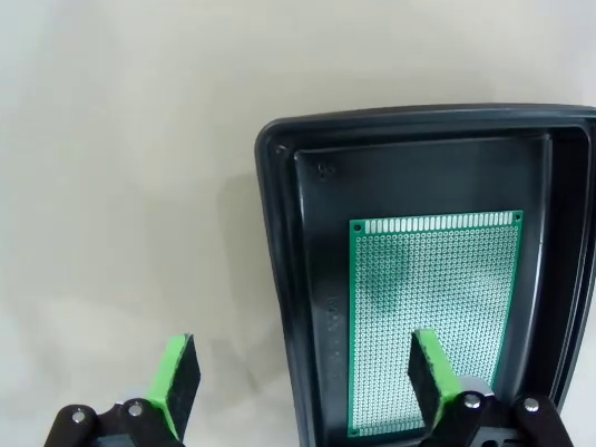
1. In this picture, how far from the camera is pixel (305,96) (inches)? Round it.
6
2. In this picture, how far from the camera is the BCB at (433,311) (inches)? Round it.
7
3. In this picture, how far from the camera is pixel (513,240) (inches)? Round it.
7
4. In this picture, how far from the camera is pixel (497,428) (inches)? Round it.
3
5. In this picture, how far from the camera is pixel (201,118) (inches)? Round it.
6
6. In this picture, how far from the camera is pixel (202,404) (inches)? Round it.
7
